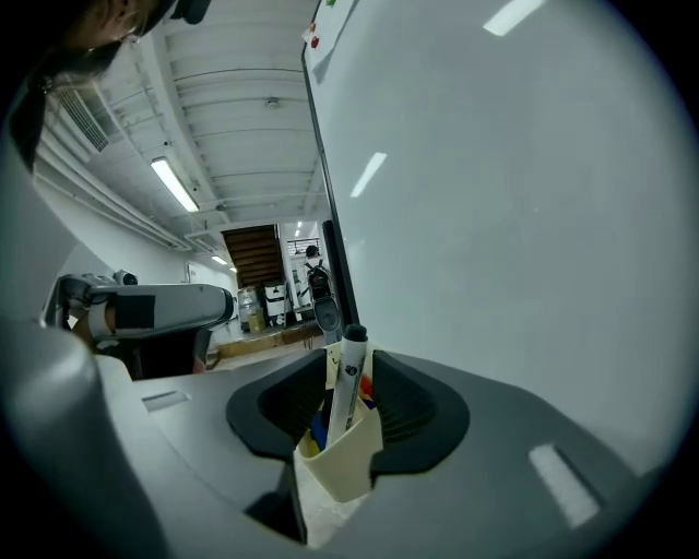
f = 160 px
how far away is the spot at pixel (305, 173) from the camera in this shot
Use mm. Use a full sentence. Along the camera's viewing axis, the spot at pixel (305, 173) is 2281 mm out.
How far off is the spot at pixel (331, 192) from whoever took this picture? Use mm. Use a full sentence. The depth of the spot at pixel (331, 192) is 212 mm.
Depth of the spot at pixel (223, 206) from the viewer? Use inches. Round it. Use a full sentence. The z-distance from the camera to the spot at pixel (223, 206) is 77 in.
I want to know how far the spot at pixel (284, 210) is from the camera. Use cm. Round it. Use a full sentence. The spot at pixel (284, 210) has a depth from the camera of 321 cm.
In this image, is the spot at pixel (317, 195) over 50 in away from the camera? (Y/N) Y
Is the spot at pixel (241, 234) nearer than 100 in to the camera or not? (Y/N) N
